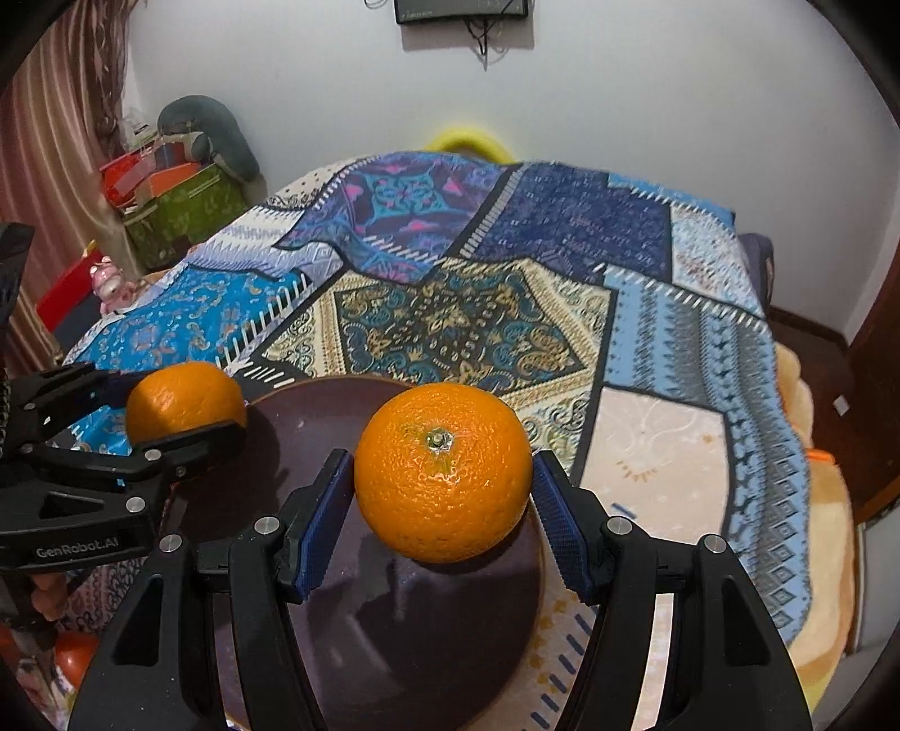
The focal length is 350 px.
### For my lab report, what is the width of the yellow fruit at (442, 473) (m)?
Approx. 0.055 m

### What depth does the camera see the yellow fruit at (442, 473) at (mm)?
Approx. 94 mm

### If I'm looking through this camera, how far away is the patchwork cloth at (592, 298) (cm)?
Approx. 25.6 cm

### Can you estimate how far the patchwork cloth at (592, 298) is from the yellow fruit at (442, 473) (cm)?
Approx. 22.0 cm

